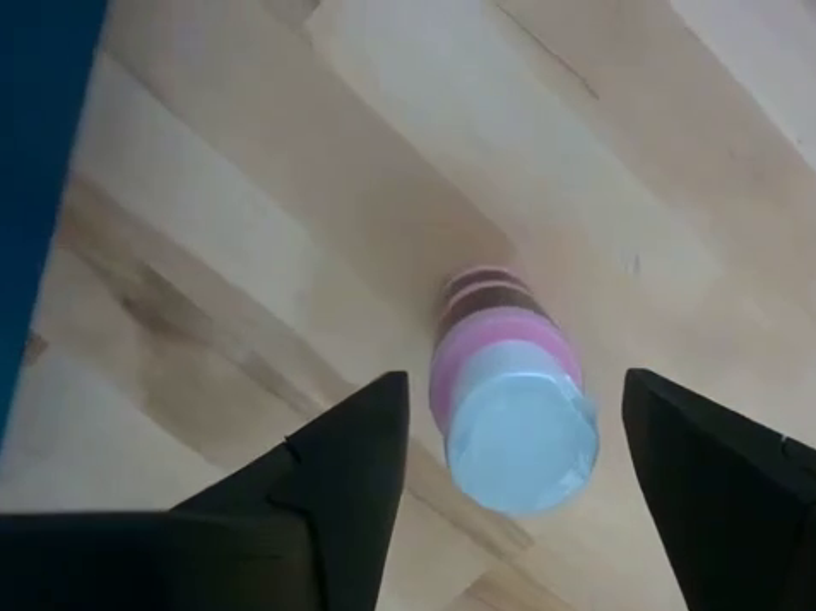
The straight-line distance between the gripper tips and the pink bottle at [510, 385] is 1.6 centimeters.
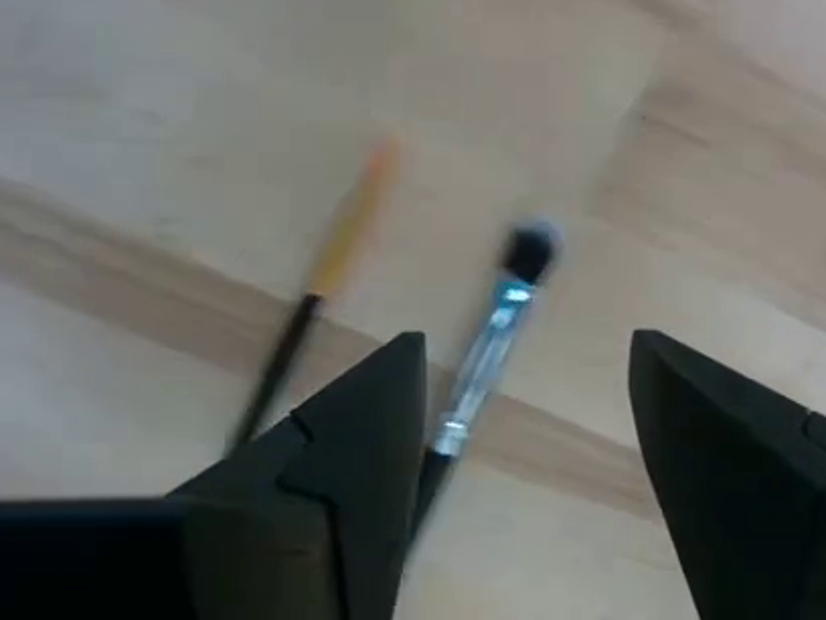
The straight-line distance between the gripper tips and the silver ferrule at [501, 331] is 3.5 centimeters.
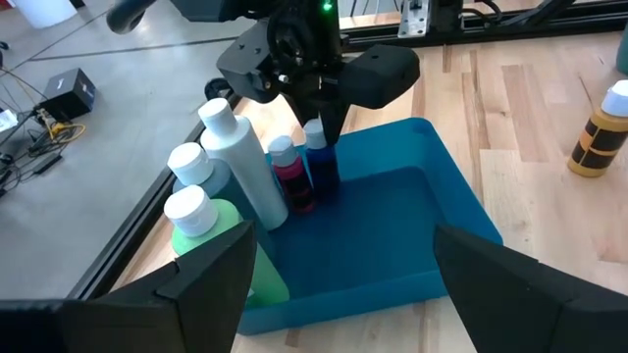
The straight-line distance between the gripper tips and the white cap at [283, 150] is 21.7 centimeters.
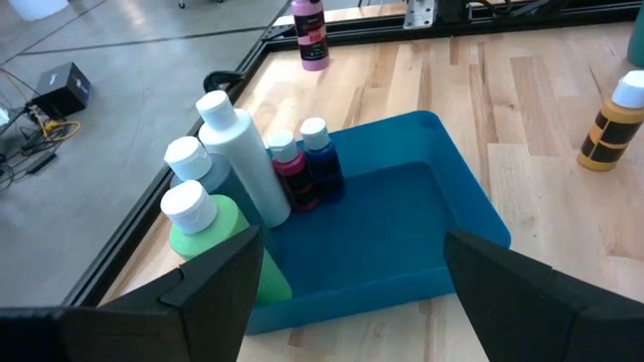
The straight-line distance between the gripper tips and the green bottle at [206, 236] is 13.0 centimeters.
